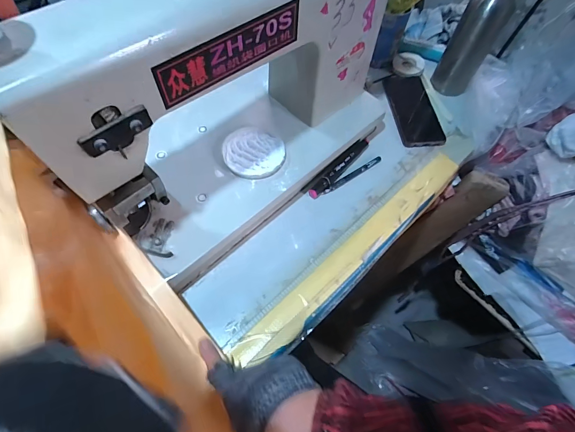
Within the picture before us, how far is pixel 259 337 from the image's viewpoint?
0.417m

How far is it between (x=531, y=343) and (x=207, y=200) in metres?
0.676

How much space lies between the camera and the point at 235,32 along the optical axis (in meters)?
0.297

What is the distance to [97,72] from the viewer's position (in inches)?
9.39

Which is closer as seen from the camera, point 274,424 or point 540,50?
point 274,424

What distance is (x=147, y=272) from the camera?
397mm

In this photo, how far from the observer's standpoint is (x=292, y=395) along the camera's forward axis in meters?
0.311

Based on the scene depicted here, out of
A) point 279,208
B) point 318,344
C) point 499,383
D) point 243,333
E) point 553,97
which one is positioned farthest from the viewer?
point 318,344

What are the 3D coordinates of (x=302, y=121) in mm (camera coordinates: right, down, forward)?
(24, -152, 521)

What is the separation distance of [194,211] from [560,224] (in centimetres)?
61.5

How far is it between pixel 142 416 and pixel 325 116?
0.478 m

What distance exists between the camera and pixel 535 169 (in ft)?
1.956

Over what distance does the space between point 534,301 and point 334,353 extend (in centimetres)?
58.2

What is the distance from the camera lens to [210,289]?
449 millimetres

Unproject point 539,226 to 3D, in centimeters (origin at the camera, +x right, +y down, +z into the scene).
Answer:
(45.3, 2.0, 58.3)

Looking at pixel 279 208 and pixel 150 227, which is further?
pixel 279 208

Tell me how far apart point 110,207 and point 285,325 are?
9.97 inches

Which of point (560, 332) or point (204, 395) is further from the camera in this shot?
point (560, 332)

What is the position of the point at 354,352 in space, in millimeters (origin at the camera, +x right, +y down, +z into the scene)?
(231, 468, 1120)

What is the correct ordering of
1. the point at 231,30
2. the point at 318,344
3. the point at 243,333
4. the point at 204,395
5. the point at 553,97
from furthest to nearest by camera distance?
the point at 318,344
the point at 553,97
the point at 243,333
the point at 204,395
the point at 231,30

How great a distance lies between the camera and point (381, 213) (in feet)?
1.666

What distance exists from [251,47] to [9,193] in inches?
9.38

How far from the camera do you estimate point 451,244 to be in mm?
707
